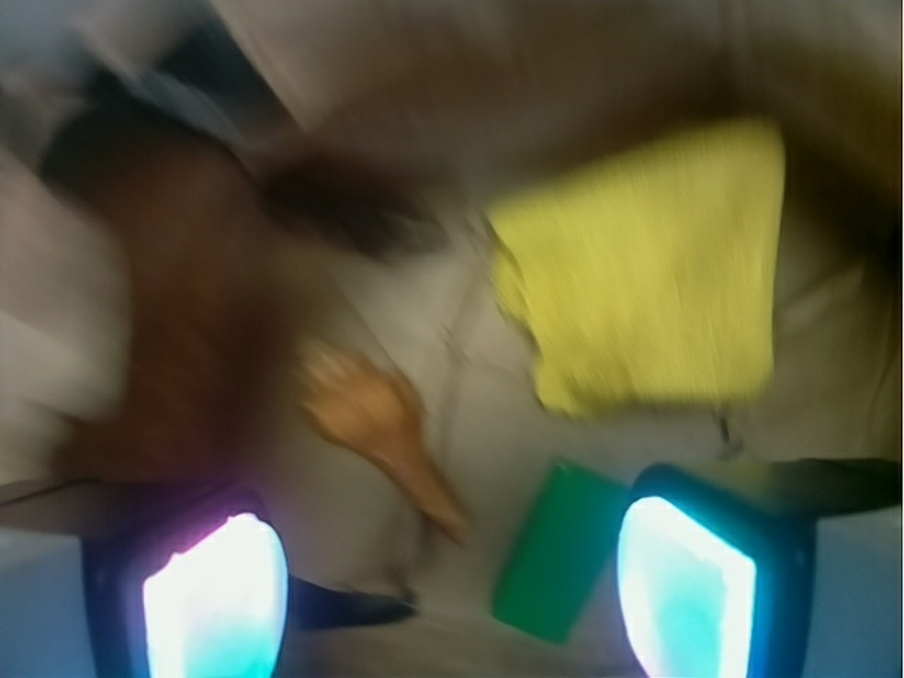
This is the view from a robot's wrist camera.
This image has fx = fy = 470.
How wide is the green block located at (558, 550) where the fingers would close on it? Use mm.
About 31mm.
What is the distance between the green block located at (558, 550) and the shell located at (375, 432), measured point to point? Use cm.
About 7.6cm.
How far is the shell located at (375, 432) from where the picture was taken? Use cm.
About 15.8cm.
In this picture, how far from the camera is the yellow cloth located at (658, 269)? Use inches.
About 4.7in.
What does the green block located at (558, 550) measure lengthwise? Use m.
About 0.063m.
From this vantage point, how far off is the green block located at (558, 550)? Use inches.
About 6.3in.
